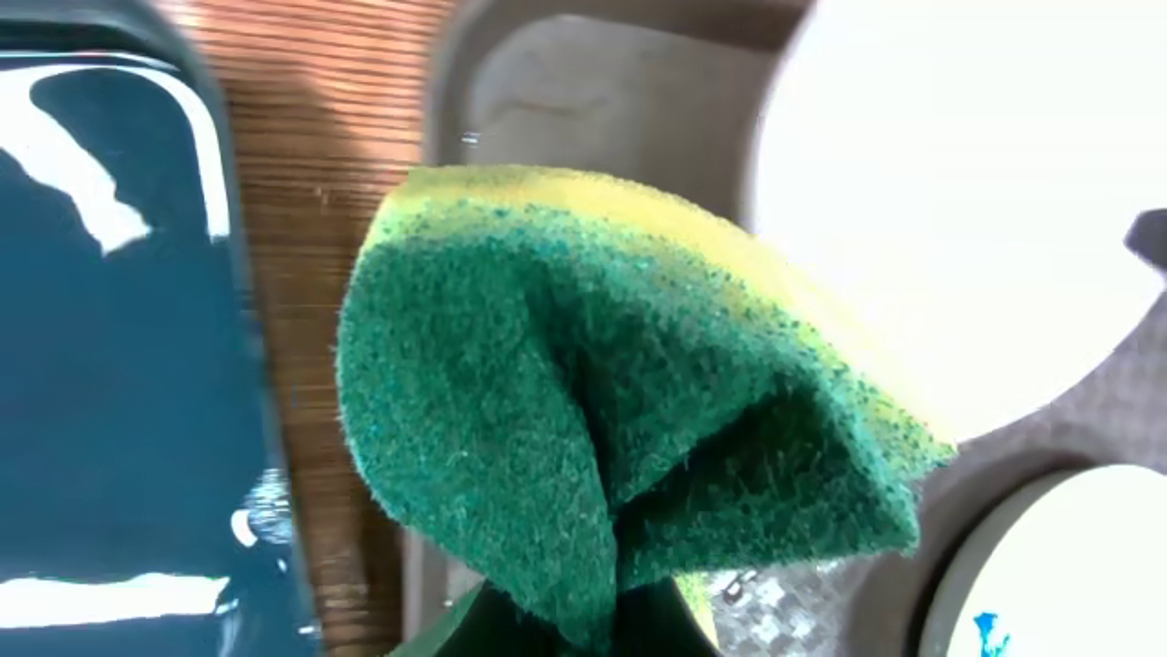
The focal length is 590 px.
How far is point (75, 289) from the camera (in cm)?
14.3
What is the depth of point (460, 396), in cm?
6.5
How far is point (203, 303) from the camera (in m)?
0.15
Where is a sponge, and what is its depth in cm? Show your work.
Position in the image: (602, 420)
Edge pixels: (498, 586), (746, 235)
Span in the image = sqrt((746 - 498)^2 + (586 - 235)^2) = 430 px
Real span ≈ 5.0 cm
Depth = focal length * real span / span in the image = 590 * 5.0 / 430 = 6.9 cm
